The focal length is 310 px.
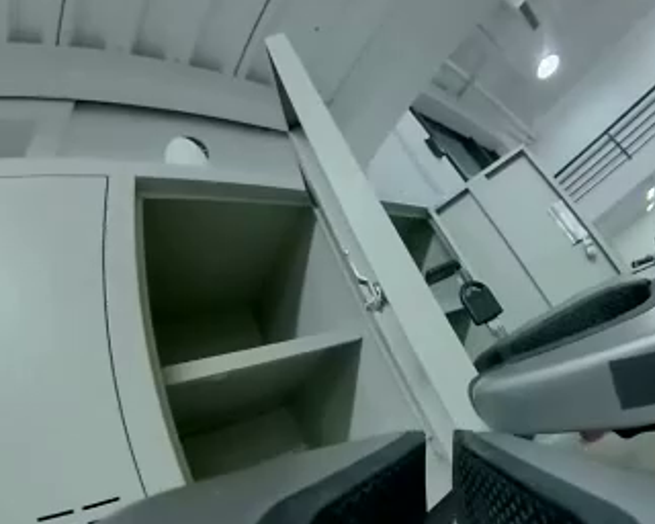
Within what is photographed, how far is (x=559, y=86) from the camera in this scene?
4.737 meters

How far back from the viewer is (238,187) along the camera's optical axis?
464mm

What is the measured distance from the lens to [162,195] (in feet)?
1.355

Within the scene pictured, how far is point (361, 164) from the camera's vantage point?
166.4cm

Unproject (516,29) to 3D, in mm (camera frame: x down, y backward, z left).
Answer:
(-3833, -3683, -2656)

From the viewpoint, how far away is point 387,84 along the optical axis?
1288mm

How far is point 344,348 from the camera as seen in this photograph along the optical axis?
442 mm

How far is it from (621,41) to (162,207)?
8017 millimetres

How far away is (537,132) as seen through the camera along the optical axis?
211.57 inches

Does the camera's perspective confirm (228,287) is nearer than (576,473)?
No

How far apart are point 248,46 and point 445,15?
827mm

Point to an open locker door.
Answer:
(367, 263)

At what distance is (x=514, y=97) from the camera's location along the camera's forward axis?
481.4 centimetres

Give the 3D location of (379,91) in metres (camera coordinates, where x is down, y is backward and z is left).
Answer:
(-0.774, -1.316, -0.194)

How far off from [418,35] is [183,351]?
1.416 m

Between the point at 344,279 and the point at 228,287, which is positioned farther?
the point at 228,287

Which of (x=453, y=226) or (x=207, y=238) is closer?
(x=207, y=238)

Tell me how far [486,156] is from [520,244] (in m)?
5.272
